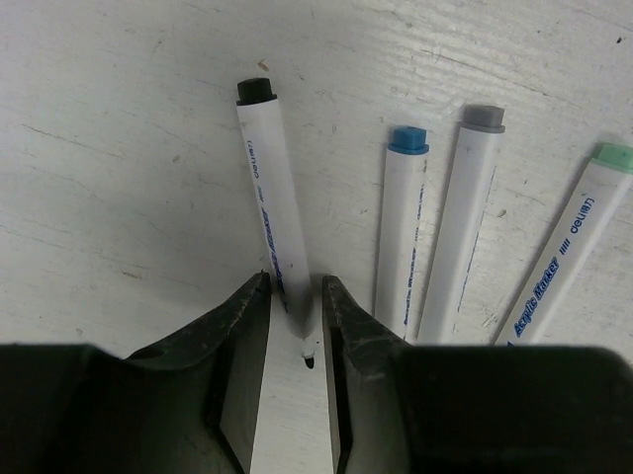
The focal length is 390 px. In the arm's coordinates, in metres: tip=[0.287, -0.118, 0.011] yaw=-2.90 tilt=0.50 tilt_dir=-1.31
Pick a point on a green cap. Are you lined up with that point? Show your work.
Green cap: at (616, 157)
Where the gripper would land: (295, 284)
Error right in the picture ≈ 0.101 m
Error up in the picture ≈ 0.050 m
Picture right, in the arm's axes = (cos(yaw), sin(yaw)) = (cos(-2.90), sin(-2.90)) = (-0.971, -0.239)
Picture up, in the arm's axes = (-sin(yaw), cos(yaw)) = (0.239, -0.971)
Move = error right * picture right + error up * picture up = 0.101 * (-0.971, -0.239) + 0.050 * (0.239, -0.971) = (-0.086, -0.073) m
New position = tip + move = (0.287, -0.118) + (-0.086, -0.073) = (0.201, -0.191) m
Distance to move = sqrt((-0.086)^2 + (-0.073)^2) = 0.113 m
Lined up (within 0.02 m)? 0.113 >= 0.02, so no
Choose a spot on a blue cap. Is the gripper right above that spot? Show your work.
Blue cap: at (407, 140)
Where the gripper would land: (295, 284)
Error right in the picture ≈ 0.036 m
Error up in the picture ≈ 0.055 m
Picture right, in the arm's axes = (cos(yaw), sin(yaw)) = (cos(-2.90), sin(-2.90)) = (-0.971, -0.239)
Picture up, in the arm's axes = (-sin(yaw), cos(yaw)) = (0.239, -0.971)
Move = error right * picture right + error up * picture up = 0.036 * (-0.971, -0.239) + 0.055 * (0.239, -0.971) = (-0.022, -0.062) m
New position = tip + move = (0.287, -0.118) + (-0.022, -0.062) = (0.265, -0.180) m
Distance to move = sqrt((-0.022)^2 + (-0.062)^2) = 0.066 m
Lined up (within 0.02 m)? 0.066 >= 0.02, so no
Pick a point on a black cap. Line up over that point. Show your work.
Black cap: at (255, 91)
Where the gripper would land: (295, 284)
Error right in the picture ≈ -0.010 m
Error up in the picture ≈ 0.069 m
Picture right, in the arm's axes = (cos(yaw), sin(yaw)) = (cos(-2.90), sin(-2.90)) = (-0.971, -0.239)
Picture up, in the arm's axes = (-sin(yaw), cos(yaw)) = (0.239, -0.971)
Move = error right * picture right + error up * picture up = -0.010 * (-0.971, -0.239) + 0.069 * (0.239, -0.971) = (0.026, -0.065) m
New position = tip + move = (0.287, -0.118) + (0.026, -0.065) = (0.313, -0.183) m
Distance to move = sqrt(0.026^2 + (-0.065)^2) = 0.070 m
Lined up before moving (within 0.02 m)? 0.070 >= 0.02, so no
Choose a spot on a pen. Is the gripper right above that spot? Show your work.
Pen: at (603, 185)
Where the gripper would land: (295, 284)
Error right in the picture ≈ 0.098 m
Error up in the picture ≈ 0.042 m
Picture right, in the arm's axes = (cos(yaw), sin(yaw)) = (cos(-2.90), sin(-2.90)) = (-0.971, -0.239)
Picture up, in the arm's axes = (-sin(yaw), cos(yaw)) = (0.239, -0.971)
Move = error right * picture right + error up * picture up = 0.098 * (-0.971, -0.239) + 0.042 * (0.239, -0.971) = (-0.085, -0.064) m
New position = tip + move = (0.287, -0.118) + (-0.085, -0.064) = (0.202, -0.182) m
Distance to move = sqrt((-0.085)^2 + (-0.064)^2) = 0.106 m
Lined up (within 0.02 m)? 0.106 >= 0.02, so no
